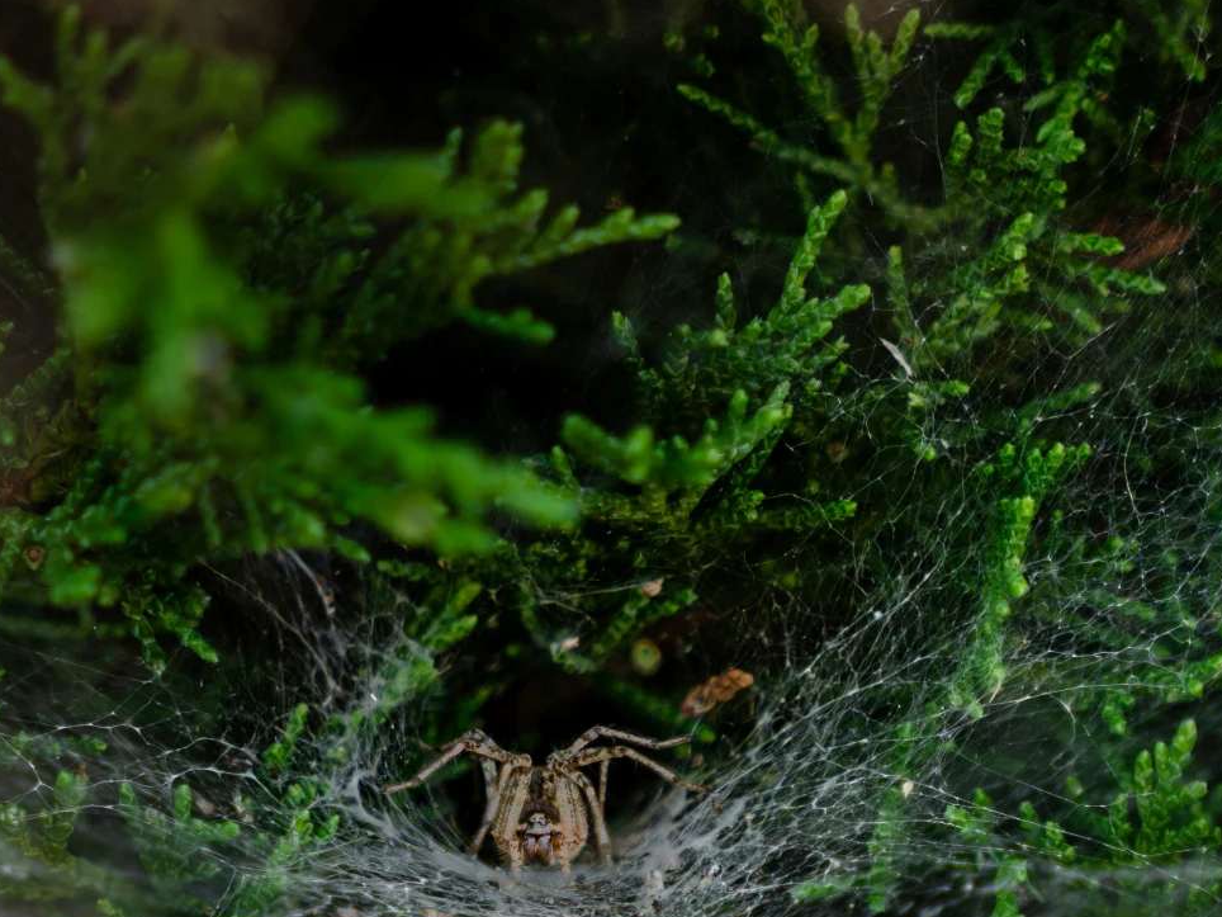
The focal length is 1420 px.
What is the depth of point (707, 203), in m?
0.109
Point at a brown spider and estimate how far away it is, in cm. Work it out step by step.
Pixel: (548, 794)
Opposite edges: (387, 792), (700, 783)
Size in pixels = √((700 − 387)² + (792 − 783)²) = 313 px
Physical size ≈ 2.8 cm
Depth = focal length × physical size / size in pixels = 1420 × 2.8 / 313 = 12.7 cm
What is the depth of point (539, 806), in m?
0.127
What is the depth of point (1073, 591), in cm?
11.3
